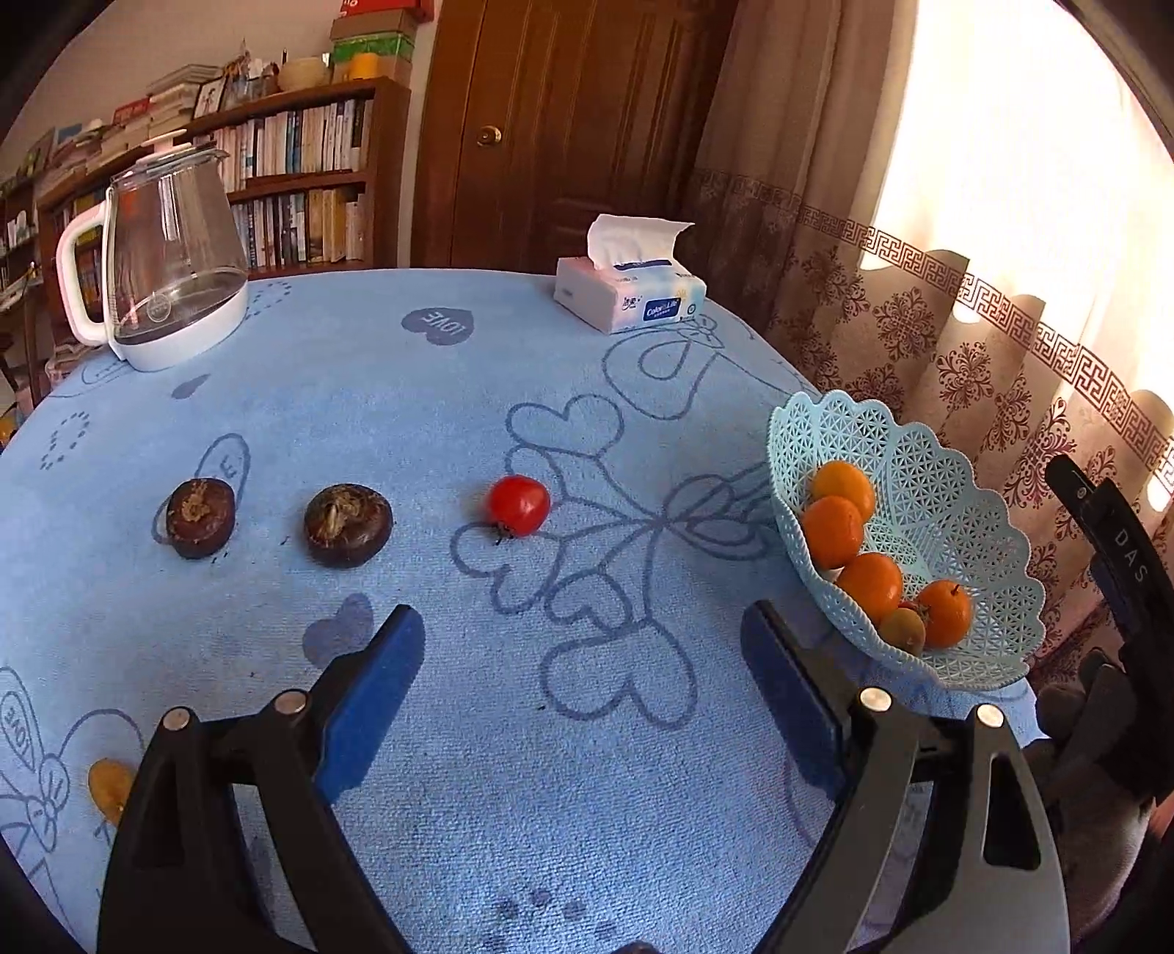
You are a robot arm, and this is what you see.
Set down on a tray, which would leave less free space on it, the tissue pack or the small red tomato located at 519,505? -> the tissue pack
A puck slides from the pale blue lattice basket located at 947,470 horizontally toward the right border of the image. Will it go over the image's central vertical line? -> no
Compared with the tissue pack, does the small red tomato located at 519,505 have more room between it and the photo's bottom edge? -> no
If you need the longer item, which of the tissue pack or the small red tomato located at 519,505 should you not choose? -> the small red tomato
